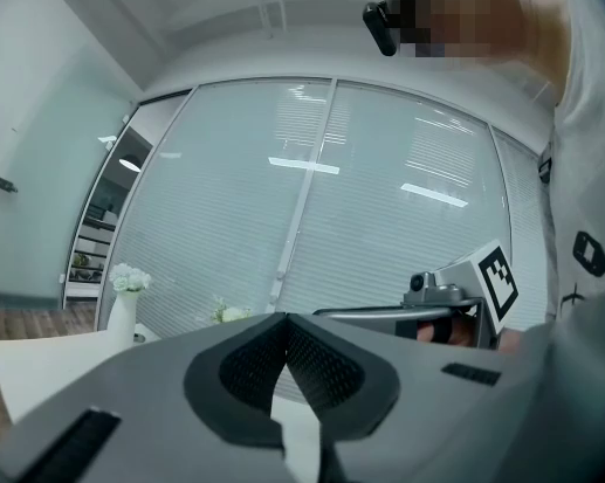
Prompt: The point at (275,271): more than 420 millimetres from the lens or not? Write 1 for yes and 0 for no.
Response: 1

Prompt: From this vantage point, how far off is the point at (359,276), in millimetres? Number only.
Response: 669

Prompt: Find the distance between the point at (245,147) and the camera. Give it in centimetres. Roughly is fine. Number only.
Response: 83

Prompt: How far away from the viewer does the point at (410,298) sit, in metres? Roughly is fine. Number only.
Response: 0.17

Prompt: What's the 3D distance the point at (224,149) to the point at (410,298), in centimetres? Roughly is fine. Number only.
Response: 104

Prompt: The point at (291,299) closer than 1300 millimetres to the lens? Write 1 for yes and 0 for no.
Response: 1

